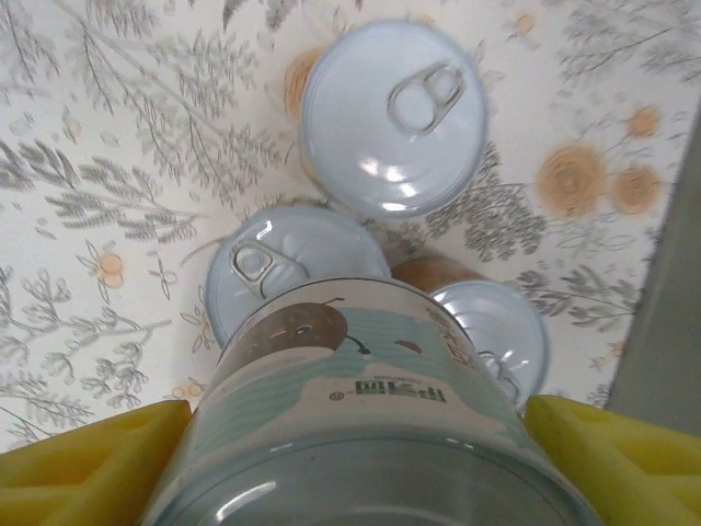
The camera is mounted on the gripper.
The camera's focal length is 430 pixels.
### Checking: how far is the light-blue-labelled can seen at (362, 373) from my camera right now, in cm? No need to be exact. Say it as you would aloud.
seven centimetres

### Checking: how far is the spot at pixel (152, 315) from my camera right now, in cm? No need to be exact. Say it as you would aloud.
twenty-two centimetres

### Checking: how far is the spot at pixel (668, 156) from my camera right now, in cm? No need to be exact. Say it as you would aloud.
twenty-five centimetres

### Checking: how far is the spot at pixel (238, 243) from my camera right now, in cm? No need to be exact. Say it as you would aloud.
sixteen centimetres

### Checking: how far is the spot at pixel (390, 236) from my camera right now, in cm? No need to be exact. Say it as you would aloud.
twenty-three centimetres

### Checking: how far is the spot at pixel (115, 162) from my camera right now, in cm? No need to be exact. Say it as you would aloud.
twenty-one centimetres

